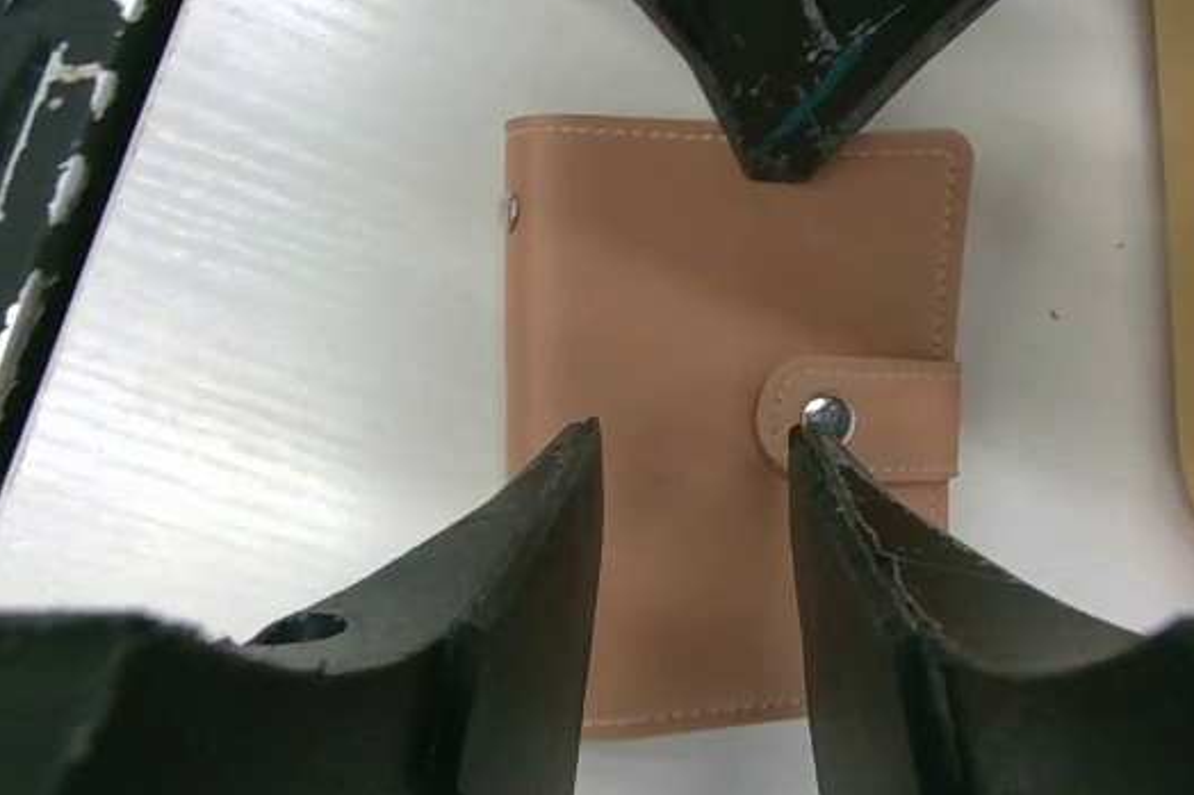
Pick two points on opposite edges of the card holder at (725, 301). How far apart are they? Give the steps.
Real span ≈ 9.4 cm
Opposite edges: (713, 726), (738, 171)
Span in the image = √((738 − 713)² + (726 − 171)²) = 556 px
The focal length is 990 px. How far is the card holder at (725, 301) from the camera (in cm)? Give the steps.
Distance = focal length × real span ÷ span in the image = 990 × 9.4 ÷ 556 = 16.7 cm
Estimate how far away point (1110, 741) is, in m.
0.040
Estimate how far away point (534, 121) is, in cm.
16.4
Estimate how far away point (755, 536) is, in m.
0.168
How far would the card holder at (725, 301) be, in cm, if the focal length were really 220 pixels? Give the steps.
Distance = focal length × real span ÷ span in the image = 220 × 9.4 ÷ 556 = 3.7 cm
